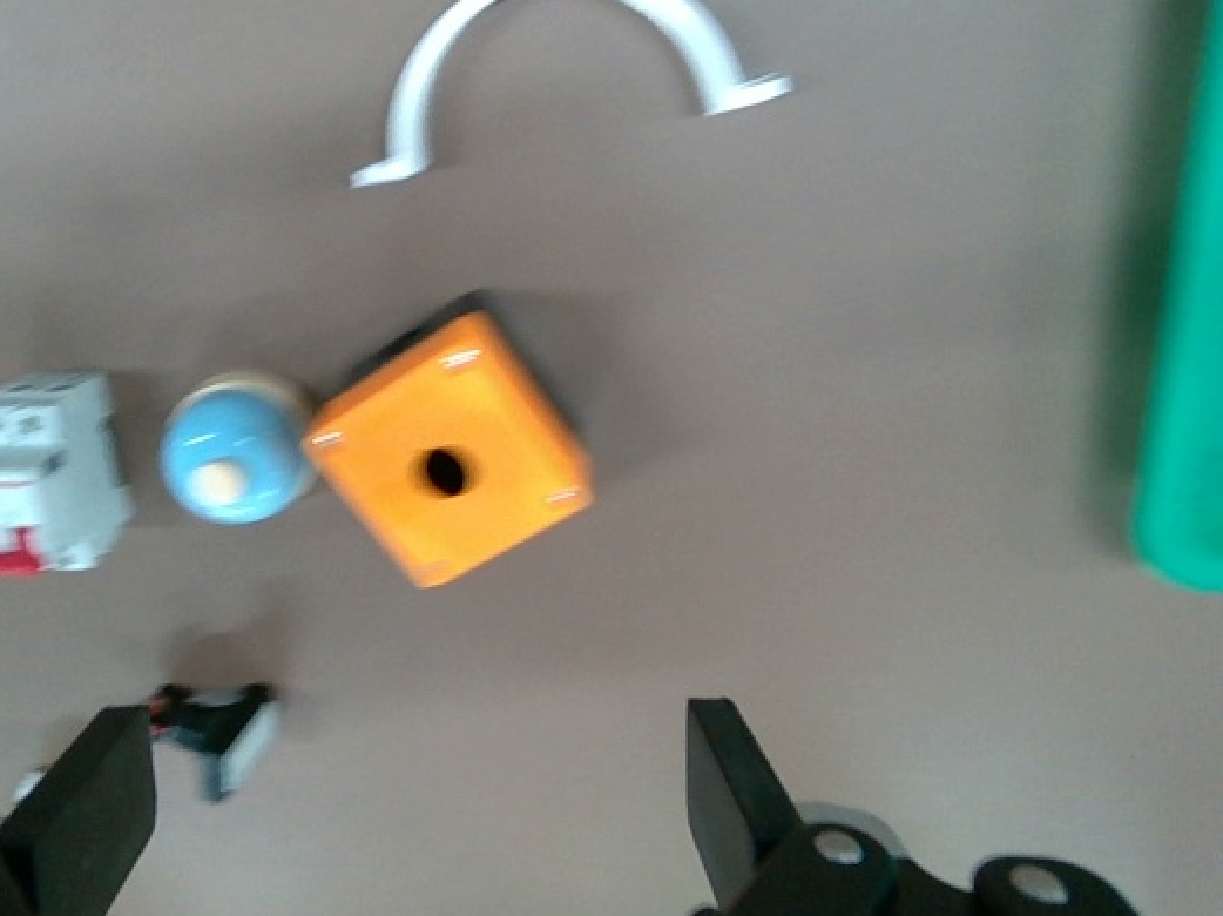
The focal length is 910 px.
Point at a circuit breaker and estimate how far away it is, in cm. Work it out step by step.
Position in the image: (38, 494)
Edges: (14, 383), (52, 569)
Size in pixels = sqrt((52 - 14)^2 + (569 - 383)^2) = 190 px
True size: about 7.9 cm
Depth = focal length * true size / size in pixels = 910 * 7.9 / 190 = 37.8 cm
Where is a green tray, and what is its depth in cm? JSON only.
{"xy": [1181, 482], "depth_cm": 35.9}
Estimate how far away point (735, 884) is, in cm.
11.8
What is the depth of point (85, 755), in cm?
13.0
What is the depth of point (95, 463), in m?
0.394
